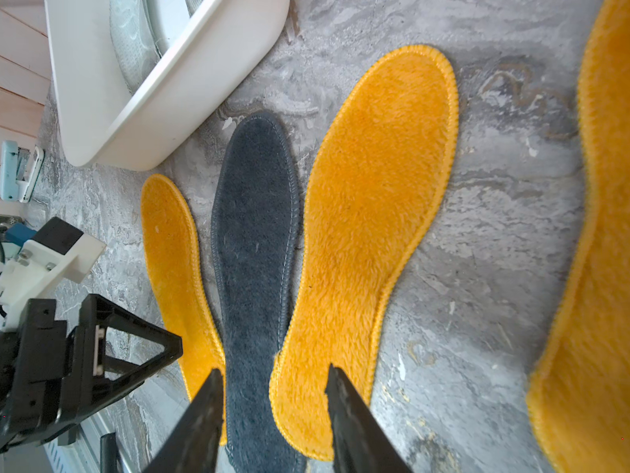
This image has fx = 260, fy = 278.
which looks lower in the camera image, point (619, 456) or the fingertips In the camera image, point (619, 456) appears lower than the fingertips.
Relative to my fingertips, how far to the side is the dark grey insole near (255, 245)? 0.7 inches to the left or so.
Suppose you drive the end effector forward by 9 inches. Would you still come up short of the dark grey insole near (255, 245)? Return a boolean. false
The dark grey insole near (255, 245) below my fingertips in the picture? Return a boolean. False.
